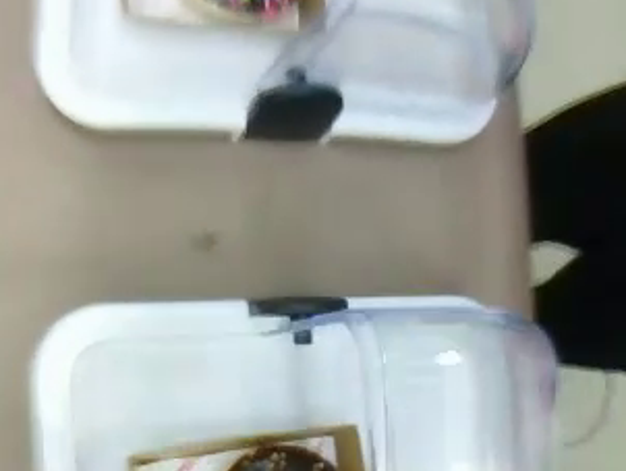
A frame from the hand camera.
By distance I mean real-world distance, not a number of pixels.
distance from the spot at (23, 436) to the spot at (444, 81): 34 centimetres
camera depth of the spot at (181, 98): 45 centimetres
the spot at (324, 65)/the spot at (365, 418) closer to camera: the spot at (324, 65)
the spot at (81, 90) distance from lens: 43 centimetres
